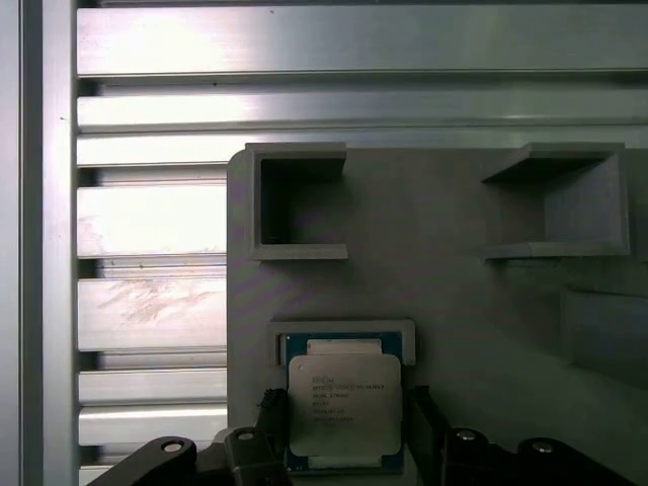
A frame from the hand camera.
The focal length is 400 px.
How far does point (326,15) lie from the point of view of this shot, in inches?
Looks like 7in.

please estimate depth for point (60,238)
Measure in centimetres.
Roughly 17cm.

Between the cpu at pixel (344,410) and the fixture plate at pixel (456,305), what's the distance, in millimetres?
The distance is about 63mm.

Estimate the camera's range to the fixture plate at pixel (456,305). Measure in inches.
7in, roughly.

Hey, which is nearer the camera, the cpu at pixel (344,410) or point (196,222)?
The cpu at pixel (344,410) is the nearer one.

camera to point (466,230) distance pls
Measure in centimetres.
Somewhere near 17cm.

